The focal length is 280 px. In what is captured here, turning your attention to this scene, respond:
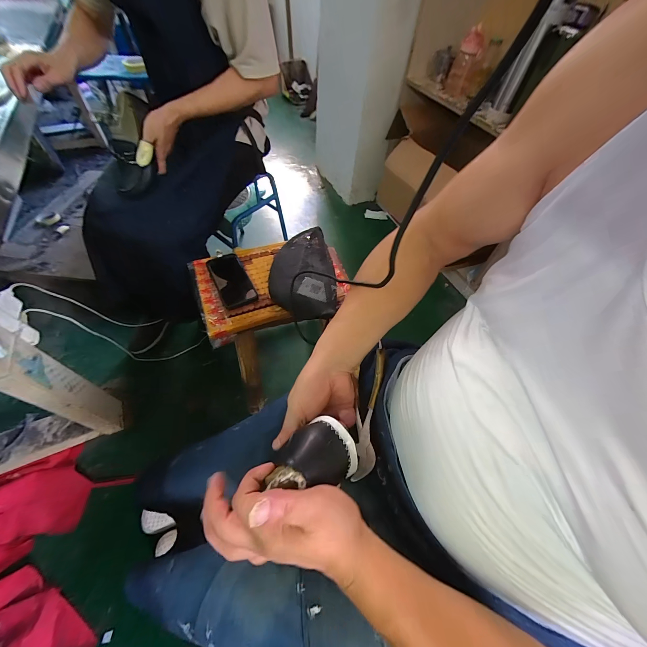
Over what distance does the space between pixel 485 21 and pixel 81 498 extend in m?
1.80

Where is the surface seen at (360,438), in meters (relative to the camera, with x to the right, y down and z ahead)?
(0.052, 0.161, 0.387)

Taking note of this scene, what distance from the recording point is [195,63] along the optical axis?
2.376ft

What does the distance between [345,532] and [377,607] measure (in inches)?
2.26

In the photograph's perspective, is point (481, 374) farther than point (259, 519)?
Yes

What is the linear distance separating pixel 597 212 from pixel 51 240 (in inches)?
64.65

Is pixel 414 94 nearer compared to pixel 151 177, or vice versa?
pixel 151 177

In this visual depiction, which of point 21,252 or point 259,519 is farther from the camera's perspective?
point 21,252

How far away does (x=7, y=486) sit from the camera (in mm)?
702

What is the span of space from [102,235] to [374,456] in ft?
2.81

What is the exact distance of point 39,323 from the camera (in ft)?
3.08

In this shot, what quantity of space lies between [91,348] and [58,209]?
71.6 centimetres

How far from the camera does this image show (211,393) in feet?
3.27

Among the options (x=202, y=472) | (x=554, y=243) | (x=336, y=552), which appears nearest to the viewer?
(x=554, y=243)

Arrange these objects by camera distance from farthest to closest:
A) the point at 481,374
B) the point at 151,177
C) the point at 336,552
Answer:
1. the point at 151,177
2. the point at 481,374
3. the point at 336,552

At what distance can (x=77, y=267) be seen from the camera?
1.09 m

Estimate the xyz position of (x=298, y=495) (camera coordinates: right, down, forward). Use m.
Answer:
(-0.020, 0.138, 0.222)

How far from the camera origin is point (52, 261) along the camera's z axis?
1083 millimetres

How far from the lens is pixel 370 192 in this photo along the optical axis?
58.15 inches

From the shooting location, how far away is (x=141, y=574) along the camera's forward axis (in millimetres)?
339

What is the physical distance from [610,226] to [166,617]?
55.8 cm

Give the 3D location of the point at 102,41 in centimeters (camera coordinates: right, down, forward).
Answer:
(-63.3, -80.7, 79.1)

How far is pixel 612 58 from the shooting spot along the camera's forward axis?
0.547 ft
